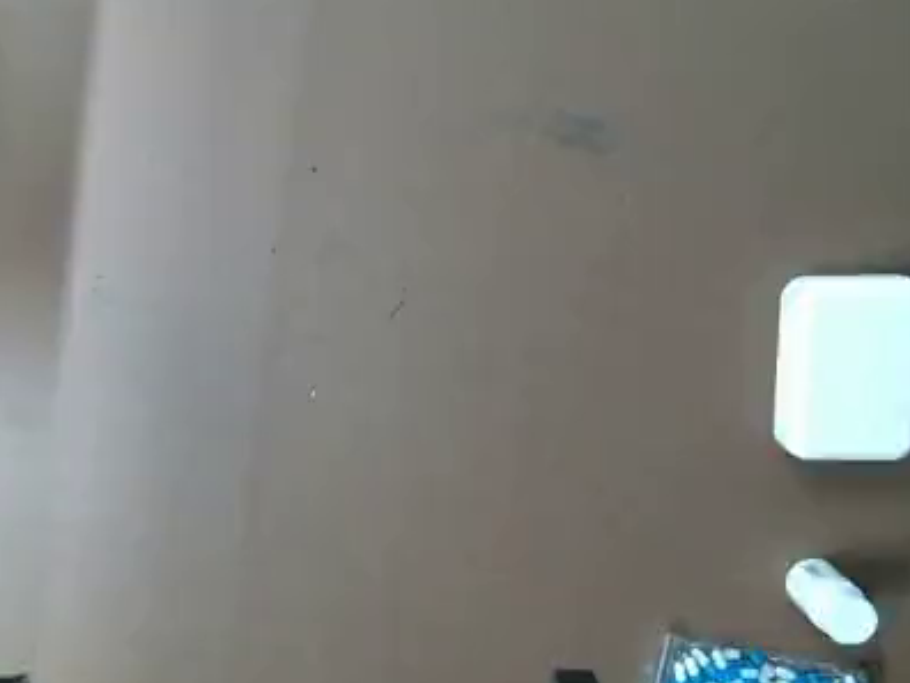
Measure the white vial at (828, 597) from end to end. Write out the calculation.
True size ≈ 6.0 cm
Edges: (796, 565), (869, 638)
Size in the image = √((869 − 796)² + (638 − 565)²) = 103 px
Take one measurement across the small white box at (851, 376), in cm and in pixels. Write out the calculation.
True size ≈ 10.8 cm
Edges: (851, 277), (851, 461)
Size in the image = 461 − 277 = 184 px
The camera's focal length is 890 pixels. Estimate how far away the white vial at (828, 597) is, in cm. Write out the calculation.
Depth = focal length × true size ÷ size in the image = 890 × 6.0 ÷ 103 = 51.8 cm
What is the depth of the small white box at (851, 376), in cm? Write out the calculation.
Depth = focal length × true size ÷ size in the image = 890 × 10.8 ÷ 184 = 52.2 cm
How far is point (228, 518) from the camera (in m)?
0.595
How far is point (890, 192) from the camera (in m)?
0.523
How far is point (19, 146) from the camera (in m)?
0.563
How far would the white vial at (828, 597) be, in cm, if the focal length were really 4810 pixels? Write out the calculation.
Depth = focal length × true size ÷ size in the image = 4810 × 6.0 ÷ 103 = 280.2 cm
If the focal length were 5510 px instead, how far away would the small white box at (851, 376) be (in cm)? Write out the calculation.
Depth = focal length × true size ÷ size in the image = 5510 × 10.8 ÷ 184 = 323.4 cm
